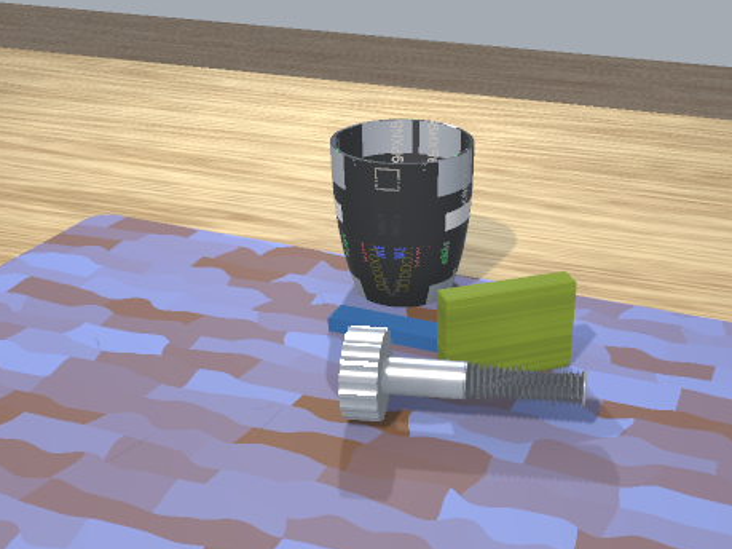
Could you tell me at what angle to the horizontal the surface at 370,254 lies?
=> approx. 81 degrees
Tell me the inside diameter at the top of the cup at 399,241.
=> approx. 3.2 inches
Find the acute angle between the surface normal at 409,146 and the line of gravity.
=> approx. 89 degrees
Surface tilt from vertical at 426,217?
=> approx. 4 degrees
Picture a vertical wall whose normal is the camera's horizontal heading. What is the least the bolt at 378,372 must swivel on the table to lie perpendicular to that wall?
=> approx. 79 degrees
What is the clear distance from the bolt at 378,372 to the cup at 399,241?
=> approx. 3.5 inches
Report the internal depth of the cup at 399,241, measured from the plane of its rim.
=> approx. 3.5 inches
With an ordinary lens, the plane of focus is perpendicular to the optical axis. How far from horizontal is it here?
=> approx. 65 degrees
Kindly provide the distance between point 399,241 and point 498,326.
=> approx. 3.8 inches
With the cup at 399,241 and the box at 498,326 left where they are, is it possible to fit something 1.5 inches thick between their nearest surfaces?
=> yes
